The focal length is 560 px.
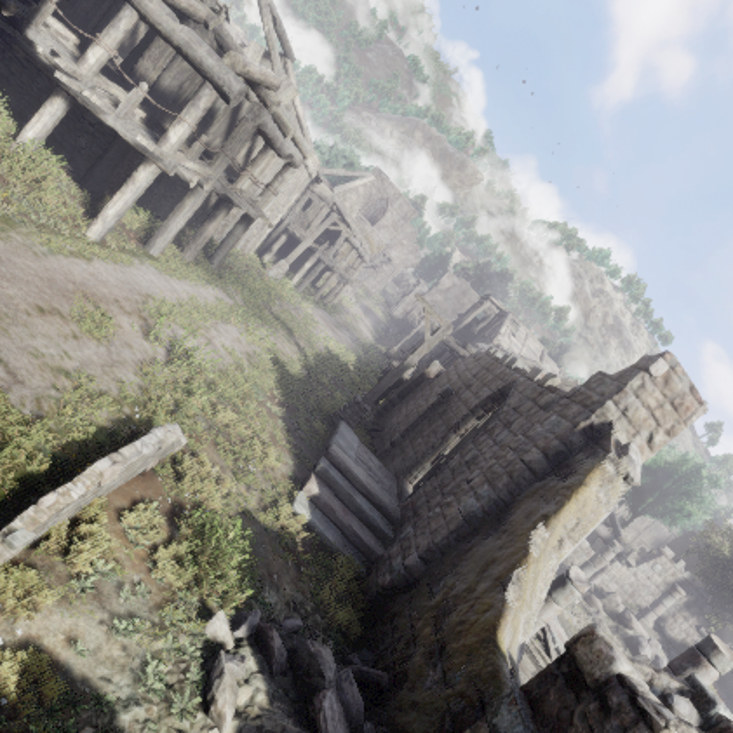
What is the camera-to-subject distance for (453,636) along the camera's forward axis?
7575mm

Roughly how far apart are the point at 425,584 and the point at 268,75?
41.5 ft

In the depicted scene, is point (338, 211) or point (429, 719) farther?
point (338, 211)

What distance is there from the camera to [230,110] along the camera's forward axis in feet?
59.9

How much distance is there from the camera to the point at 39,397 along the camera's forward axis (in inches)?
288

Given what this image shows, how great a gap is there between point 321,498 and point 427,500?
8.84 ft

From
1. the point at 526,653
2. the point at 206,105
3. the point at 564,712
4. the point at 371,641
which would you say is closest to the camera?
the point at 564,712

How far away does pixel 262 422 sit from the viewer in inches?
502

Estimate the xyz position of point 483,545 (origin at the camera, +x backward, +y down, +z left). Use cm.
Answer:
(-900, 297, -194)

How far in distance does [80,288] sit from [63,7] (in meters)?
9.43

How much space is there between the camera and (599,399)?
31.3ft

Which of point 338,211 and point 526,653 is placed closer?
point 526,653

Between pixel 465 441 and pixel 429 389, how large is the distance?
6783mm

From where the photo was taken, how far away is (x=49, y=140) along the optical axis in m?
15.3

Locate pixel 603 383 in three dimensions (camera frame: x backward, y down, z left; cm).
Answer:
(-990, 33, -428)

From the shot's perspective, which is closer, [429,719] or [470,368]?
[429,719]

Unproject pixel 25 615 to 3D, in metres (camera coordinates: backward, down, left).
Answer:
(-5.17, 2.32, 3.16)

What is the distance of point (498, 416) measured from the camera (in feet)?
44.2

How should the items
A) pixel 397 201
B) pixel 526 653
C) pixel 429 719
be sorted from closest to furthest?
1. pixel 429 719
2. pixel 526 653
3. pixel 397 201

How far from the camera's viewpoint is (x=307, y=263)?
3367 cm

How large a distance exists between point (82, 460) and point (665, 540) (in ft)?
198

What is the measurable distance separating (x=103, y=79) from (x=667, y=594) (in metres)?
26.5

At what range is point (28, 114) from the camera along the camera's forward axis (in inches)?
602
